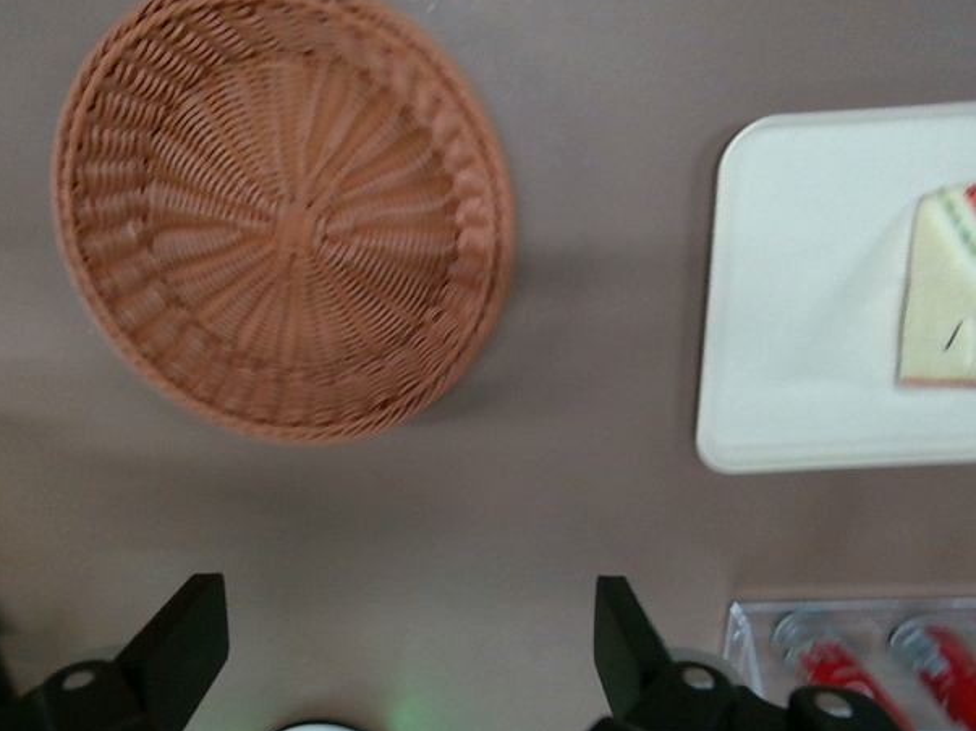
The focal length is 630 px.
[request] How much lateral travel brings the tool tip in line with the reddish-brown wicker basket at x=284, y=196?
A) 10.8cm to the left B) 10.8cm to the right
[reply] A) 10.8cm to the left
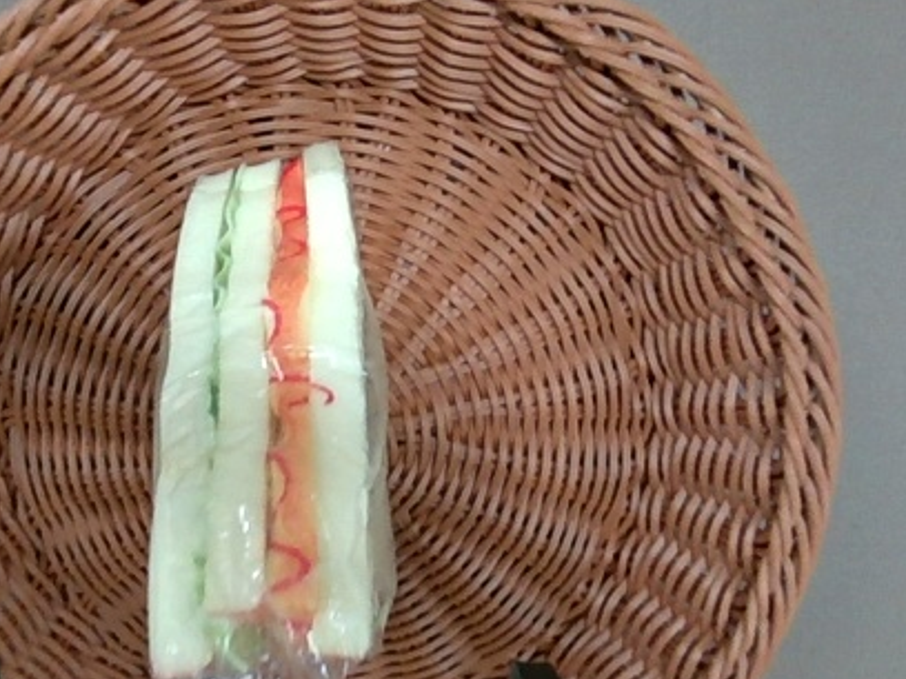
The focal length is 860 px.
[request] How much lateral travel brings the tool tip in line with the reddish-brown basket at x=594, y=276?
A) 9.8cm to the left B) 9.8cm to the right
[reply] B) 9.8cm to the right
